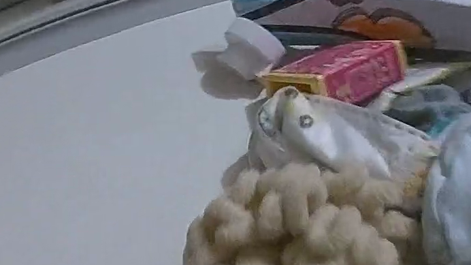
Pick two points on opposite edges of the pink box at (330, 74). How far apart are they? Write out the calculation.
Physical size ≈ 6.4 cm
Edges: (260, 78), (406, 70)
Size in the image = √((406 − 260)² + (78 − 70)²) = 146 px
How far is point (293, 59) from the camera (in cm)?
19.6
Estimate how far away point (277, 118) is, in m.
0.15
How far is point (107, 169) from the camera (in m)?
0.17
